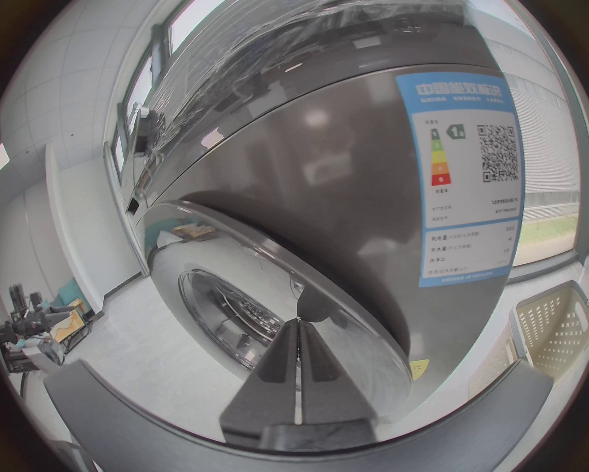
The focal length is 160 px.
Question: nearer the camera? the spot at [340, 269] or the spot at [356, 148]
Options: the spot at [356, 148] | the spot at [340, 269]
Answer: the spot at [356, 148]

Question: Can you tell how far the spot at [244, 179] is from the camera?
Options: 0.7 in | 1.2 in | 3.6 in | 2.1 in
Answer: 3.6 in

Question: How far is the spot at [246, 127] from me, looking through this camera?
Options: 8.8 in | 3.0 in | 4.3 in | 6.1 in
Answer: 3.0 in

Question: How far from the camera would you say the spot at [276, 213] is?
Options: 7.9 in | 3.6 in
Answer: 3.6 in

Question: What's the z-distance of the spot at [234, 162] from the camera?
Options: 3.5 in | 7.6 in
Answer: 3.5 in

